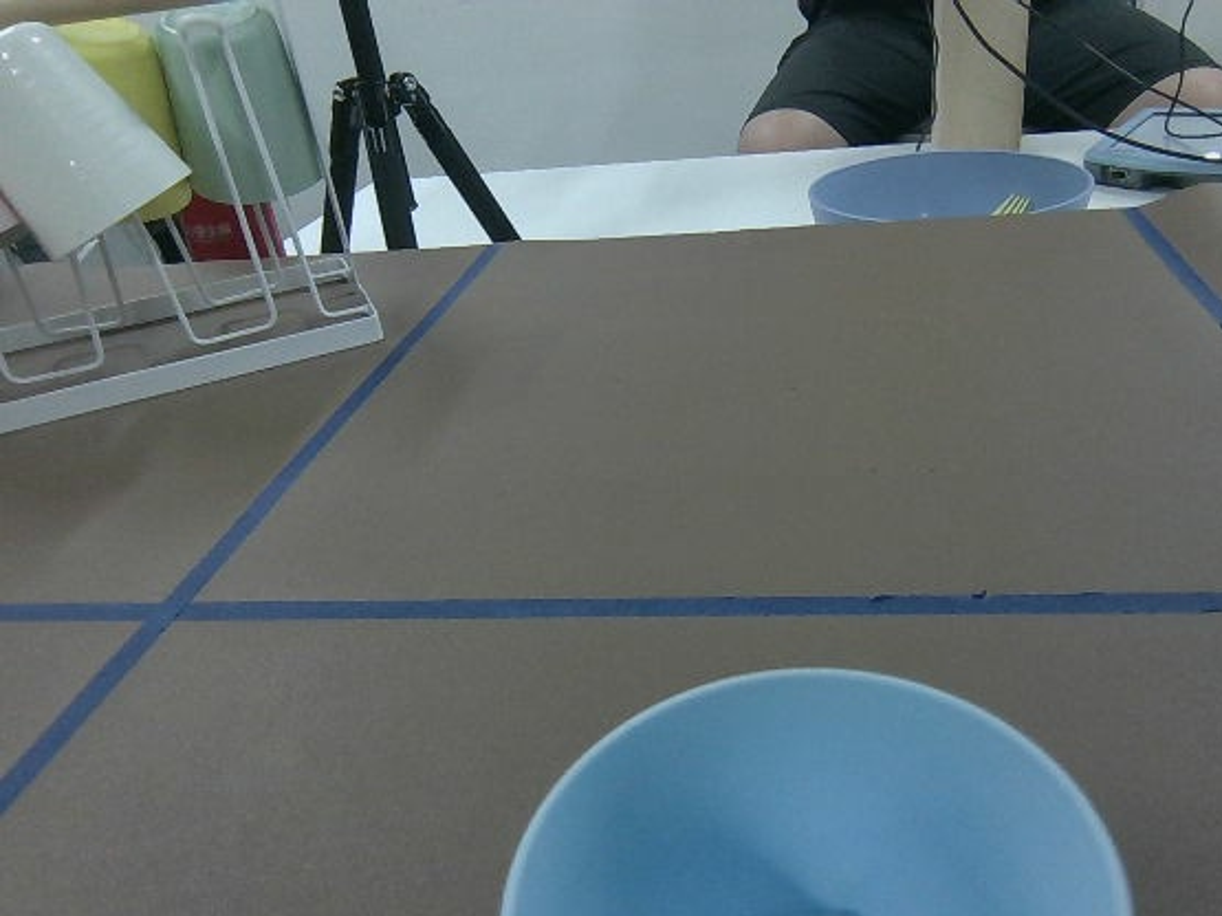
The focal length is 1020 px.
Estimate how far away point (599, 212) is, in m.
1.11
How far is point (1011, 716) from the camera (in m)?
0.27
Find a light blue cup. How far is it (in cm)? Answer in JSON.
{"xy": [771, 793], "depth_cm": 17.1}
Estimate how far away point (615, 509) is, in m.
0.38
